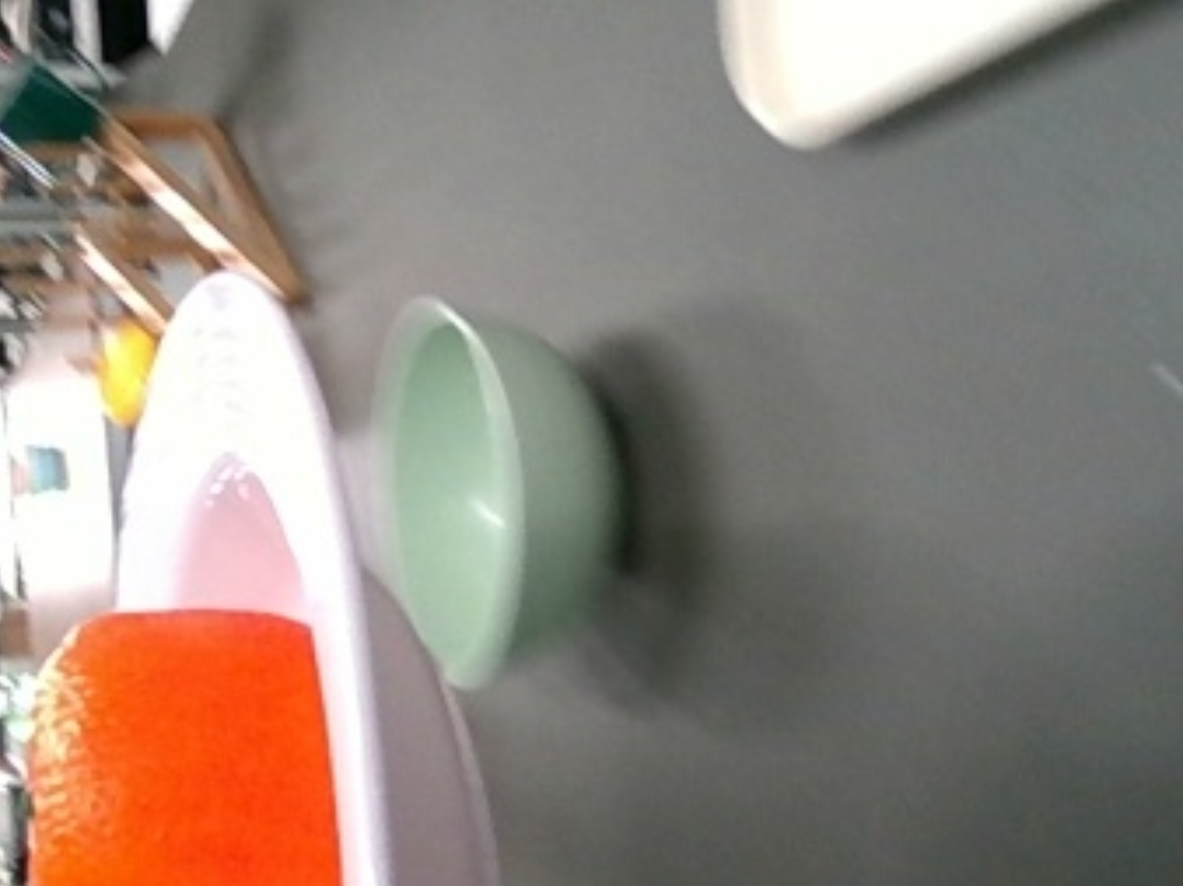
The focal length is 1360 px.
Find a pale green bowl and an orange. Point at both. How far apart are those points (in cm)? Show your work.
Pale green bowl: pixel (453, 411), depth ≈ 52.0 cm
Orange: pixel (183, 775), depth ≈ 19.4 cm
Gap in the image plane ≈ 10.3 cm
Depth gap = 52.0 − 19.4 = 32.6 cm
Total distance = √(gap in the image plane² + depth gap²) = √(10.3² + 32.6²) = 34.2 cm
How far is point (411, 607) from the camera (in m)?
0.54
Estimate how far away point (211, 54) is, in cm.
104.7
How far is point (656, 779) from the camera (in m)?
0.47
